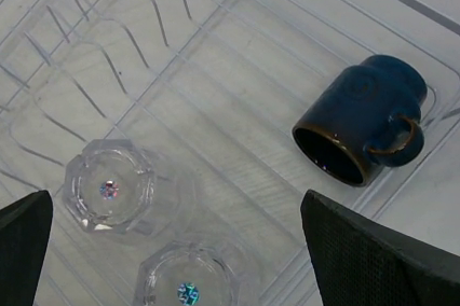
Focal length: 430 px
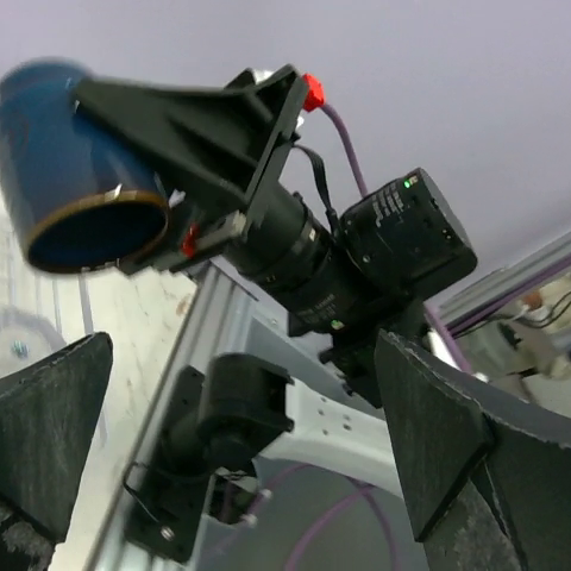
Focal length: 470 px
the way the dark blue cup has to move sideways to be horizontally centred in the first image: left.
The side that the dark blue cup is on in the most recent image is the left.
